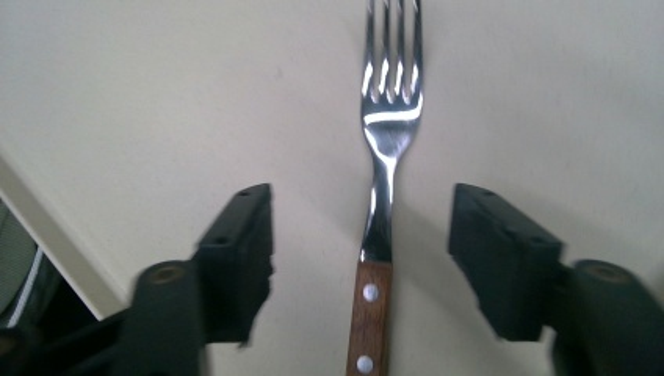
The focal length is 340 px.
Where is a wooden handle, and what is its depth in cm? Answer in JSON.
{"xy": [367, 345], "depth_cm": 13.4}
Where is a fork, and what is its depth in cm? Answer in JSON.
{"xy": [393, 102], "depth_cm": 14.0}
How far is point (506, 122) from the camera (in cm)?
12.9
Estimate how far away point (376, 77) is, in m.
0.142
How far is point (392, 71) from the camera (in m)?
0.141
